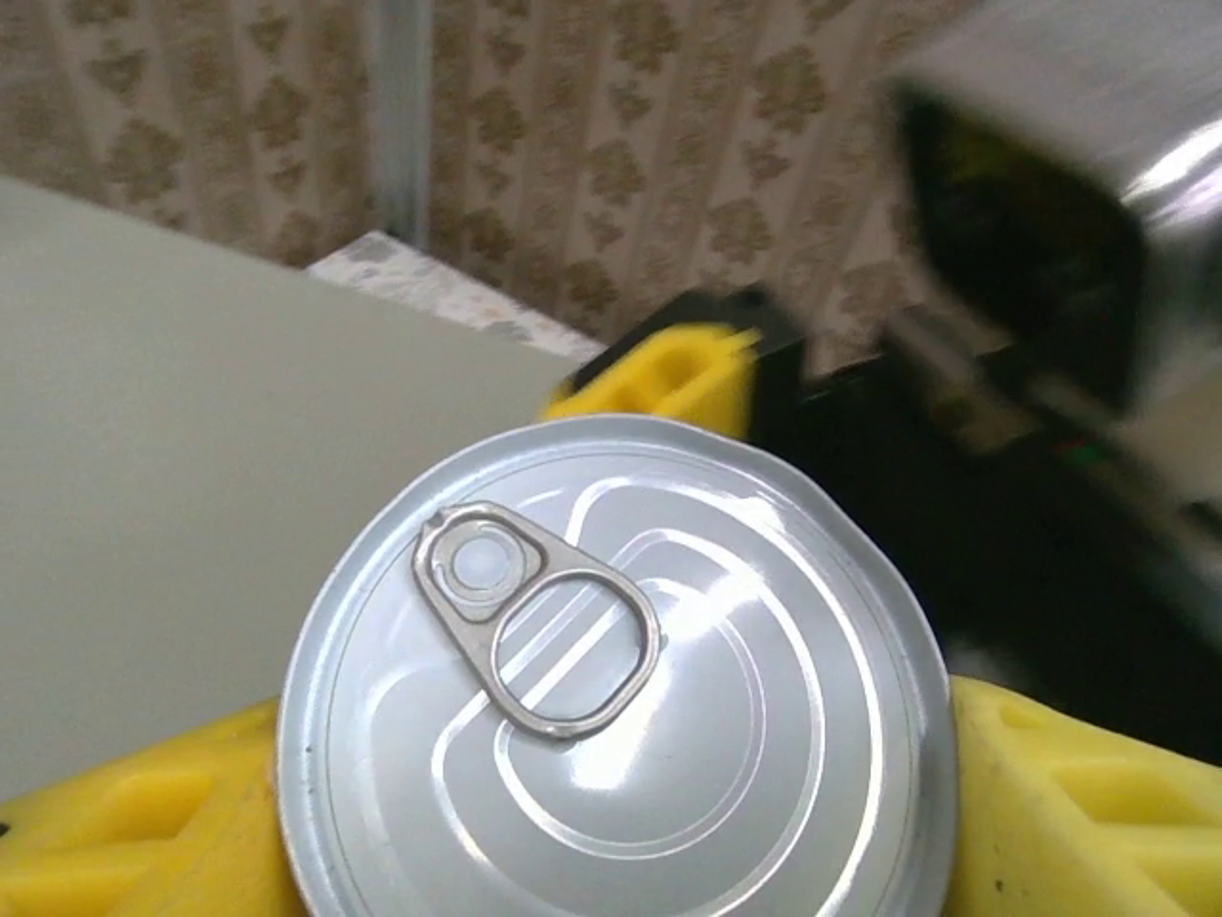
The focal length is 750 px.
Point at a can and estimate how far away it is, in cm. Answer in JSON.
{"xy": [613, 673], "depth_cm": 8.5}
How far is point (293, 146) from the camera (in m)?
0.726
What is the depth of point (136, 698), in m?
0.149
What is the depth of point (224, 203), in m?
0.685
